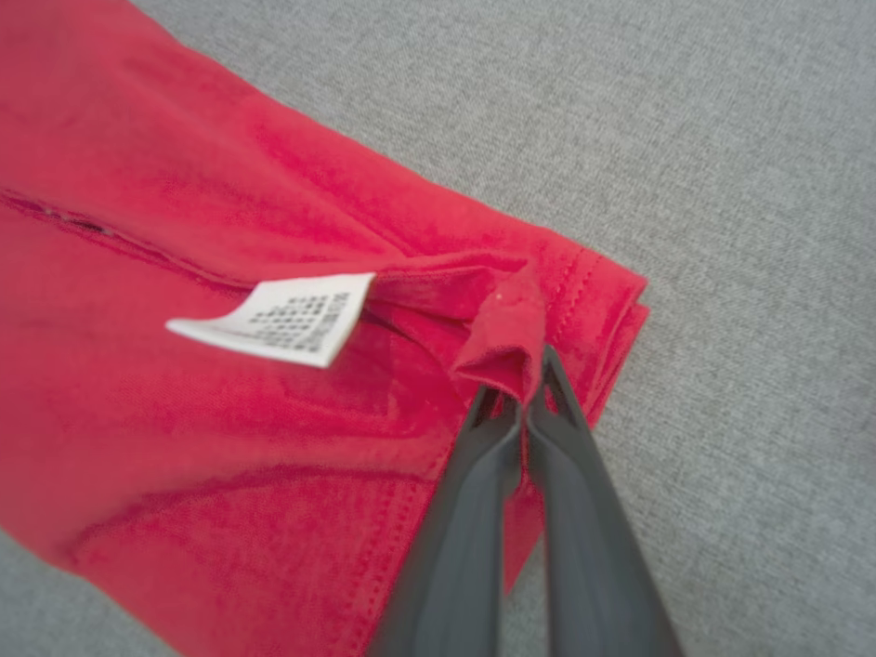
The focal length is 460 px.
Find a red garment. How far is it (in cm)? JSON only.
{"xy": [211, 474], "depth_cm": 10.2}
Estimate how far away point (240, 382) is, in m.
0.107
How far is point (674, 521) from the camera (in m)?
0.105
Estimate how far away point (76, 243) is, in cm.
11.7
